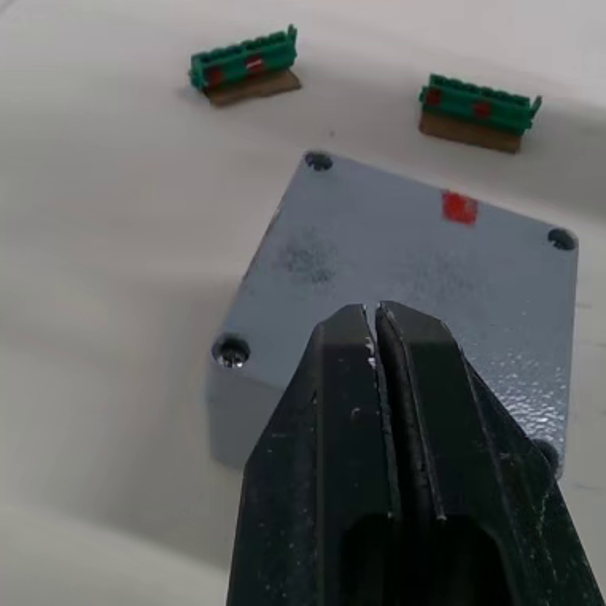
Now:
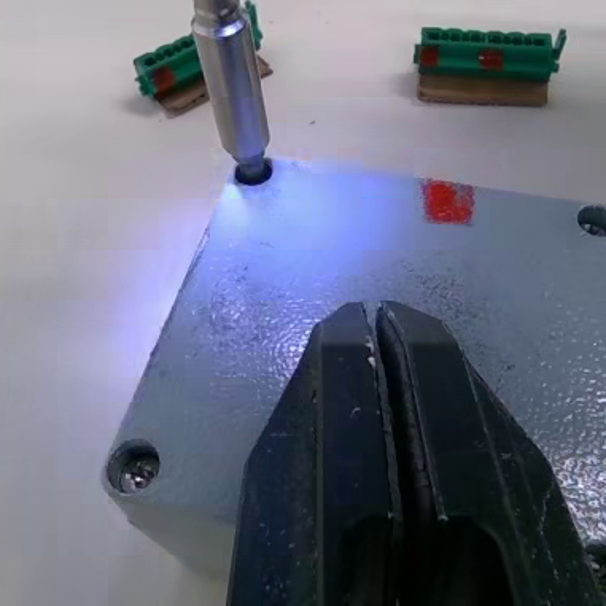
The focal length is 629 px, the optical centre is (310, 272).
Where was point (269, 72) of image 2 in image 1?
[299, 86]
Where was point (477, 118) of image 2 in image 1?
[464, 154]
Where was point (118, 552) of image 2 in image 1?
[166, 440]
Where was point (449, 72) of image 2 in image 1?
[446, 113]
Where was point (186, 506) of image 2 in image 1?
[271, 381]
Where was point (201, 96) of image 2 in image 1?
[241, 96]
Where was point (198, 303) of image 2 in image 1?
[277, 247]
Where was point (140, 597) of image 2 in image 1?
[182, 474]
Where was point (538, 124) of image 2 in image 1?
[511, 166]
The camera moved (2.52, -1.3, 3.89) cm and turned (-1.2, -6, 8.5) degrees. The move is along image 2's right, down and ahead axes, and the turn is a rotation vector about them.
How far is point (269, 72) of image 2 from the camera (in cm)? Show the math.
Match in image 1: (299, 86)
Lens distortion: small
Without the rotation = (299, 86) rotated by (1.2, 6, -8.5) degrees = (336, 70)
Shift in x = 336 − 269 = 67 px
Pixels from centre = 336 − 310 = 26 px
Depth = (focal length × move right − pixels from centre × move ahead) ÷ shift = (629 × 2.52 − 26 × 3.89) ÷ 67 = (1585.08 − 101.14) ÷ 67 = 1483.94 ÷ 67 = 22.1 cm
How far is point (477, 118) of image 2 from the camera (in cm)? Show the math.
Match in image 1: (464, 154)
Lens distortion: small
Without the rotation = (464, 154) rotated by (1.2, 6, -8.5) degrees = (515, 109)
Shift in x = 515 − 477 = 38 px
Pixels from centre = 515 − 310 = 205 px
Depth = (focal length × move right − pixels from centre × move ahead) ÷ shift = (629 × 2.52 − 205 × 3.89) ÷ 38 = (1585.08 − 797.45) ÷ 38 = 787.63 ÷ 38 = 20.7 cm
